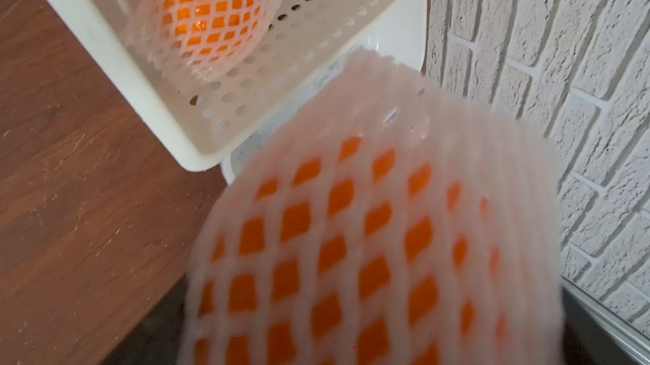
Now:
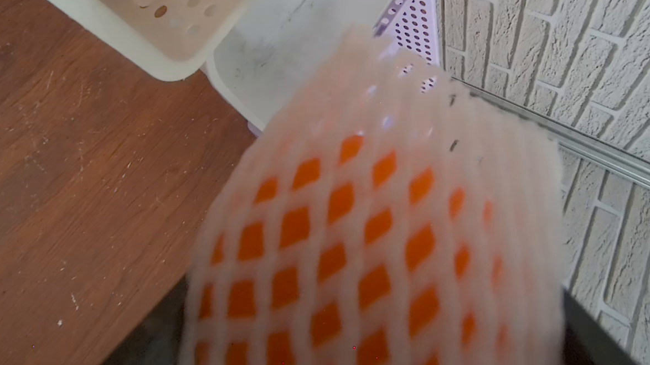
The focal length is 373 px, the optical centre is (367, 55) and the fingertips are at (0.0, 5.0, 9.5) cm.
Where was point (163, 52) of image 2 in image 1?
[194, 143]
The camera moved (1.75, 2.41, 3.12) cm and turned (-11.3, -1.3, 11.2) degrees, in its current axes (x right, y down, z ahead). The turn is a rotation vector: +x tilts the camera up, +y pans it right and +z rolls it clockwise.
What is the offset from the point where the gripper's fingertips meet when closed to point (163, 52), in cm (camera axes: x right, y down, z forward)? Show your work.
Same point in image 1: (194, 143)
Lens distortion: small
Without the rotation = (194, 143) rotated by (11.3, 1.3, -11.2) degrees = (222, 97)
Parallax in x = 222 - 163 = 59 px
Pixels from centre = 222 - 367 = -145 px
Depth = (focal length * move right - pixels from centre * move ahead) / parallax = (373 * 1.75 - (-145) * 3.12) / 59 = (652.75 - (-452.4)) / 59 = 1105.15 / 59 = 18.7 cm
Right of the camera = (x - centre x) * depth / focal length = (163 - 367) * 18.7 / 373 = -10.2 cm
Down from the camera = (y - centre y) * depth / focal length = (52 - 55) * 18.7 / 373 = -0.2 cm
Offset = (right, down, depth) - fingertips = (-10.2, -0.2, 18.7) - (0.0, 5.0, 9.5) = (-10.2, -5.2, 9.2) cm
Would the fingertips close on that exact spot? no
